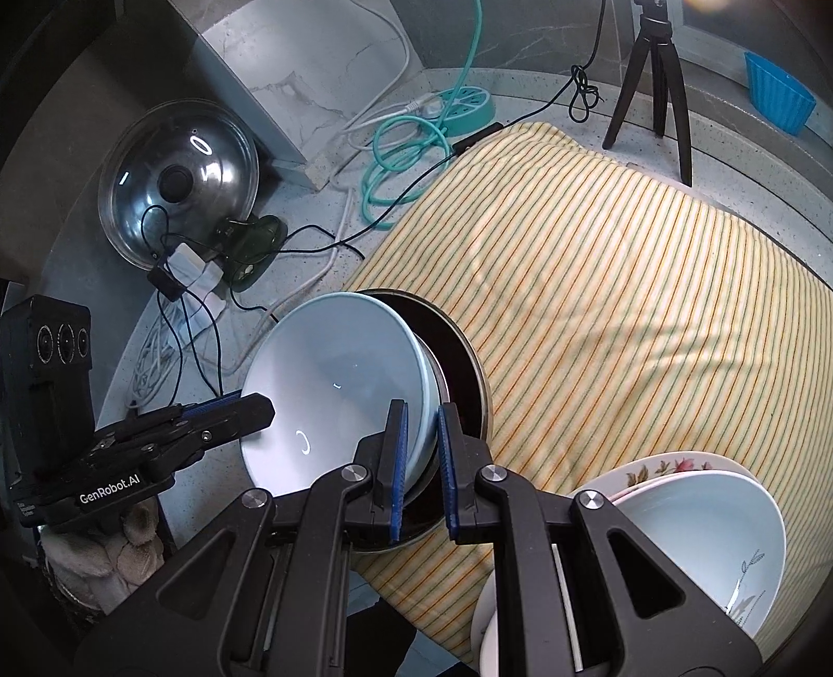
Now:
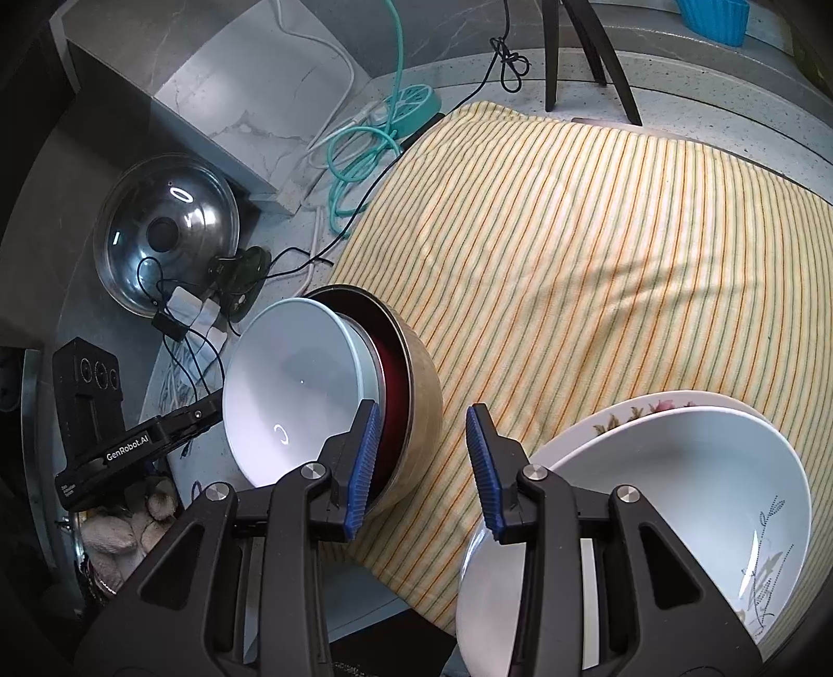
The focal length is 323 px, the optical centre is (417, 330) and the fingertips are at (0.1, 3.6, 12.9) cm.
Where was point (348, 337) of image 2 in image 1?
[418, 351]
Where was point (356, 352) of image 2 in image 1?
[425, 369]
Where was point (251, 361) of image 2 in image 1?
[287, 352]
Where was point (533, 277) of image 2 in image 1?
[584, 319]
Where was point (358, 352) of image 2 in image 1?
[427, 369]
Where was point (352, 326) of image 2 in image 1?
[419, 344]
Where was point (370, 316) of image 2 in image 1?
[433, 331]
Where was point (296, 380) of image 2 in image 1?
[331, 384]
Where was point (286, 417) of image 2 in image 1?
[311, 424]
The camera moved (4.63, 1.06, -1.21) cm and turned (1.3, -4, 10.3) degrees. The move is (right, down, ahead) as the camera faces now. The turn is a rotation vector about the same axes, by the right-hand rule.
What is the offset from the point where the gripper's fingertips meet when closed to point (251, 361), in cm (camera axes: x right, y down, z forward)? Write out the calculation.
In image 1: (287, 352)
Lens distortion: too large to triangulate
Depth by eye ~ 18.0 cm
Right of the camera ~ -10.3 cm
Down from the camera ~ 1.9 cm
From the fingertips = (right, down, depth) - fingertips = (-10.3, 1.9, 18.0) - (0.1, 3.6, 12.9) = (-10.4, -1.7, 5.1) cm
Between the fingers? no
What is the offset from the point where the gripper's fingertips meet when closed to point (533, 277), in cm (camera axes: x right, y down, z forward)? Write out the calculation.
In image 1: (584, 319)
Lens distortion: too large to triangulate
Depth by eye ~ 20.0 cm
Right of the camera ~ 7.6 cm
Down from the camera ~ -3.5 cm
From the fingertips = (right, down, depth) - fingertips = (7.6, -3.5, 20.0) - (0.1, 3.6, 12.9) = (7.5, -7.1, 7.1) cm
Between the fingers? no
